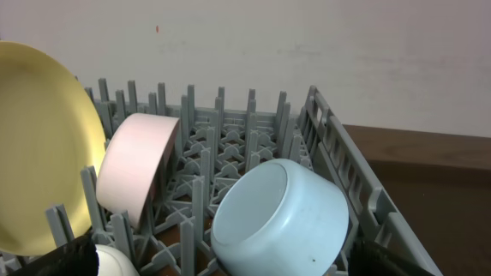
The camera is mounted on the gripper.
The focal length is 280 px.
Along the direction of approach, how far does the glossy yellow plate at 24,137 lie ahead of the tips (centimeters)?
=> 16.5
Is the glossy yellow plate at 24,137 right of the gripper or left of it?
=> left
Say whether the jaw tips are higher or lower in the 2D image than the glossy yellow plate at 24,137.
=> lower
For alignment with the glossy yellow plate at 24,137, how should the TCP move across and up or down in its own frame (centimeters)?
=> left: 18.0 and down: 2.6
